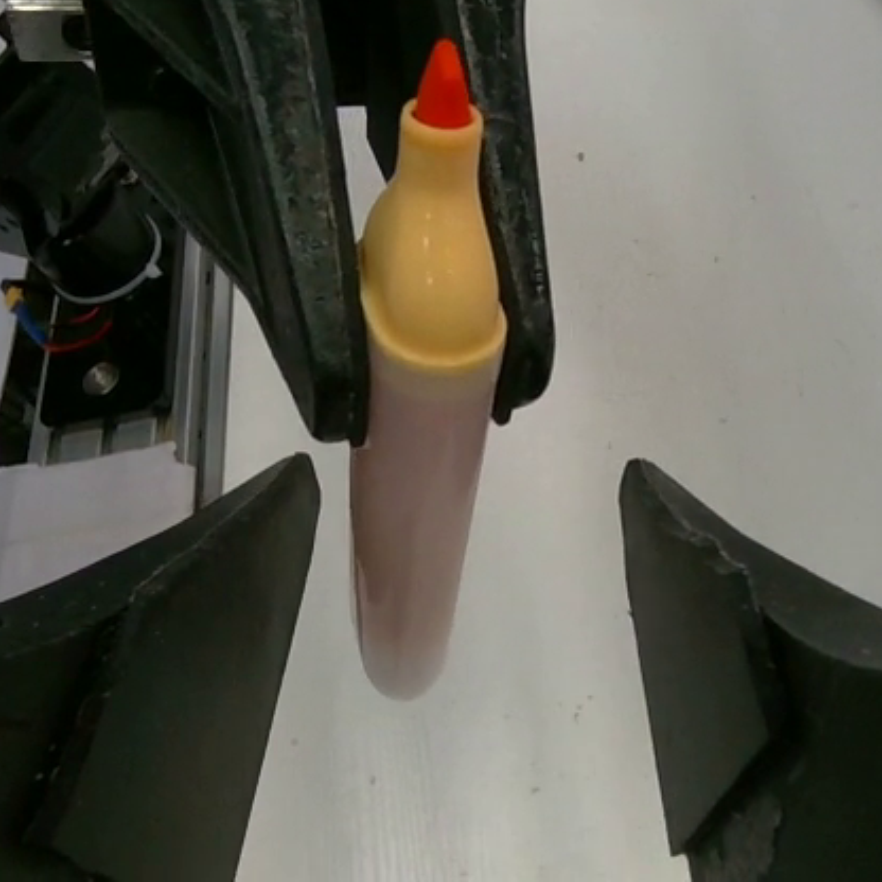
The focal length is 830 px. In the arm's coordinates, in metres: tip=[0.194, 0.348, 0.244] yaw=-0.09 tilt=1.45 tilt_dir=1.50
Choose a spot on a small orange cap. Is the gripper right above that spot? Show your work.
Small orange cap: at (444, 96)
Going straight down, the gripper lands at: (468, 477)
Error right in the picture ≈ 0.011 m, ignoring height (the point only appears left of the landing spot because of the viewpoint)
Error up in the picture ≈ -0.007 m, ignoring height (the point only appears above the landing spot because of the viewpoint)
Picture right, in the arm's axes = (cos(yaw), sin(yaw)) = (cos(-0.09), sin(-0.09)) = (0.996, -0.090)
Picture up, in the arm's axes = (-sin(yaw), cos(yaw)) = (0.090, 0.996)
Move = error right × picture right + error up × picture up = 0.011 × (0.996, -0.090) + (-0.007) × (0.090, 0.996) = (0.010, -0.008) m
Goal = tip + move = (0.194, 0.348) + (0.010, -0.008) = (0.204, 0.340) m
Distance to move = √(0.010² + (-0.008)²) = 0.013 m
Lined up (within 0.02 m)? 0.013 < 0.02, so yes
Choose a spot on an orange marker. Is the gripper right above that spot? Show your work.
Orange marker: at (429, 272)
Going straight down, the gripper lands at: (468, 477)
Error right in the picture ≈ 0.007 m, ignoring height (the point only appears left of the landing spot because of the viewpoint)
Error up in the picture ≈ -0.015 m, ignoring height (the point only appears above the landing spot because of the viewpoint)
Picture right, in the arm's axes = (cos(yaw), sin(yaw)) = (cos(-0.09), sin(-0.09)) = (0.996, -0.090)
Picture up, in the arm's axes = (-sin(yaw), cos(yaw)) = (0.090, 0.996)
Move = error right × picture right + error up × picture up = 0.007 × (0.996, -0.090) + (-0.015) × (0.090, 0.996) = (0.006, -0.016) m
Goal = tip + move = (0.194, 0.348) + (0.006, -0.016) = (0.200, 0.332) m
Distance to move = √(0.006² + (-0.016)²) = 0.017 m
Lined up (within 0.02 m)? 0.017 < 0.02, so yes
